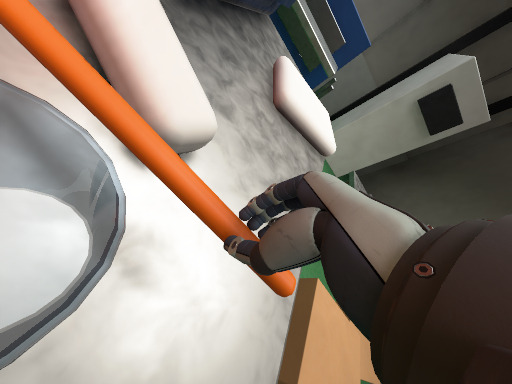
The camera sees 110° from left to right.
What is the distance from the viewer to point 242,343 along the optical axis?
0.251 metres

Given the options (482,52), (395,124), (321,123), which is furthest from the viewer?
(482,52)

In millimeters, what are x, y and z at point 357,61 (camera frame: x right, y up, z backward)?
(2143, 2756, -3796)

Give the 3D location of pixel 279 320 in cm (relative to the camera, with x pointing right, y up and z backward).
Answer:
(4.1, -22.3, -31.2)

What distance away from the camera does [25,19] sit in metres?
0.117

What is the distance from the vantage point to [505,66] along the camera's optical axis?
3.171 metres

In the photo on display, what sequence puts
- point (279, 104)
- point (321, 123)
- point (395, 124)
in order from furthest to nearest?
point (395, 124), point (321, 123), point (279, 104)

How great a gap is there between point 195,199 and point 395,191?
4991mm

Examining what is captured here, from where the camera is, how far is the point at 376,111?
2.818 m

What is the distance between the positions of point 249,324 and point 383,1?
523.6 centimetres

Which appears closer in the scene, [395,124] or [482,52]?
[395,124]

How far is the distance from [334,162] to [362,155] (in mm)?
485

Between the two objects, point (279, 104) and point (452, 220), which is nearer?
point (279, 104)

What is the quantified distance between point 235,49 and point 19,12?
0.506m

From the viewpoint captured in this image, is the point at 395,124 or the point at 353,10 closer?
the point at 353,10

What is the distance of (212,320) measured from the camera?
23.2cm

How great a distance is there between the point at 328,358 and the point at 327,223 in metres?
1.350

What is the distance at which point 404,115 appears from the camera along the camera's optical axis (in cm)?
271.9

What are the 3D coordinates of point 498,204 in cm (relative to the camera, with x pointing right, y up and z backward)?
(355.8, -18.3, -263.8)

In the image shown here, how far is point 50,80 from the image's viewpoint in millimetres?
192

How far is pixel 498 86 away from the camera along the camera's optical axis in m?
3.334

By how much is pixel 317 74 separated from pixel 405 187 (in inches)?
119.99

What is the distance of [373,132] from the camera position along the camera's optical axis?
3.003 meters
